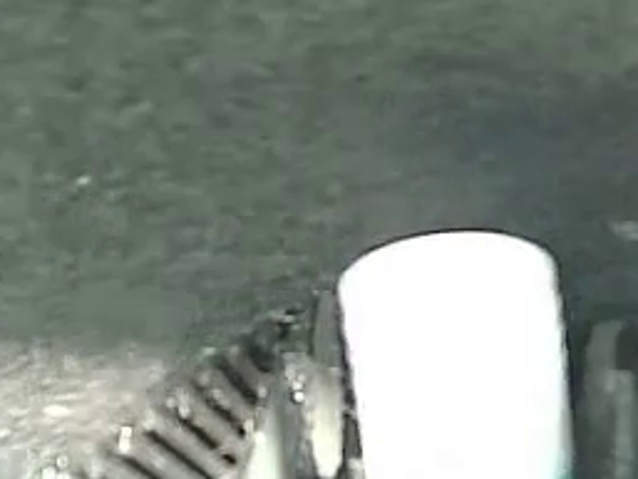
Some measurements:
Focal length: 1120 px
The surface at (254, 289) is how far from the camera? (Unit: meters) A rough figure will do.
Roughly 0.13m.
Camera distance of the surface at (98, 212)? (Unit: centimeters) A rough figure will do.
Roughly 13cm.
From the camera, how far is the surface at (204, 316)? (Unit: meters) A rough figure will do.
Roughly 0.14m.
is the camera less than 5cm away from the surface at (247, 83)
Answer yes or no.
No.
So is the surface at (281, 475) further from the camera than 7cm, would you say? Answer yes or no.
Yes.
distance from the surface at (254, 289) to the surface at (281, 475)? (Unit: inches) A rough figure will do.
Roughly 1in.
